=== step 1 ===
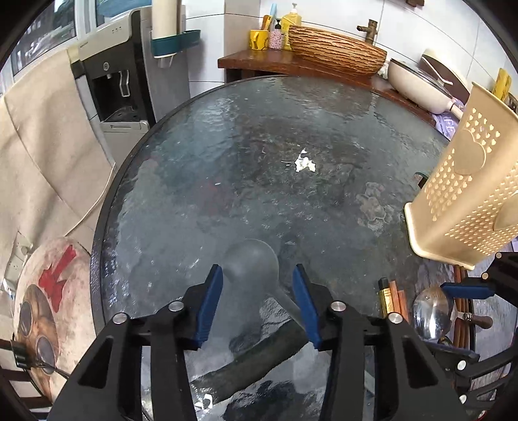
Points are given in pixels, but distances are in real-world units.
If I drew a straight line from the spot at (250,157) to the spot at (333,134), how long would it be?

12.5 cm.

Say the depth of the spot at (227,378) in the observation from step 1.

9.0 cm.

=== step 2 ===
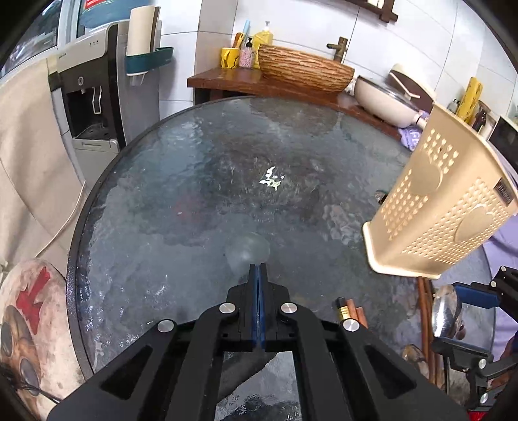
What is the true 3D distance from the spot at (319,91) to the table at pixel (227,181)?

58.9 cm.

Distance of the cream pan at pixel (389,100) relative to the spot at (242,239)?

69.2 cm.

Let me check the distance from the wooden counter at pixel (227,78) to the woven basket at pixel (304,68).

26.3 cm.

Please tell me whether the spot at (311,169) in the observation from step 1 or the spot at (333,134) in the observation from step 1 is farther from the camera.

The spot at (333,134) in the observation from step 1.

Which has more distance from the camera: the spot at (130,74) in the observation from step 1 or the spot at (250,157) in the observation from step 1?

The spot at (130,74) in the observation from step 1.

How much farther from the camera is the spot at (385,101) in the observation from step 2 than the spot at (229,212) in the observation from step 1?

33.1 cm.

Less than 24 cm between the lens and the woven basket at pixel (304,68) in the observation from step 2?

Nope.

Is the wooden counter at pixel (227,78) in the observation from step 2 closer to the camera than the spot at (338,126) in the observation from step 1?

Nope.

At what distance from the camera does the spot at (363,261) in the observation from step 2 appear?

17.6 cm.

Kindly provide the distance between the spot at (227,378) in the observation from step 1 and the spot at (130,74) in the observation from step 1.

72.9 cm.

